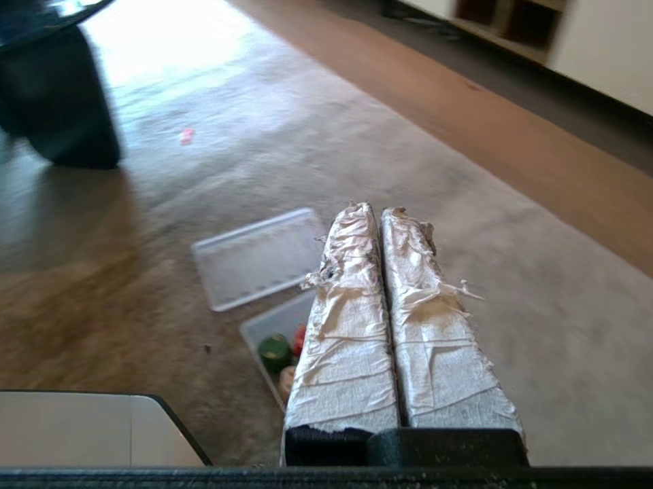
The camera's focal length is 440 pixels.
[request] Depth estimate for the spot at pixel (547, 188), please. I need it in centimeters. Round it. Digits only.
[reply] 104
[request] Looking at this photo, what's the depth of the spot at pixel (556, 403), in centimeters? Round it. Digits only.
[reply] 71
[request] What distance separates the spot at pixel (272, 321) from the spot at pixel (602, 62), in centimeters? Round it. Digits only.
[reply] 103
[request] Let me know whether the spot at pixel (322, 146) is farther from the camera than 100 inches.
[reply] No.
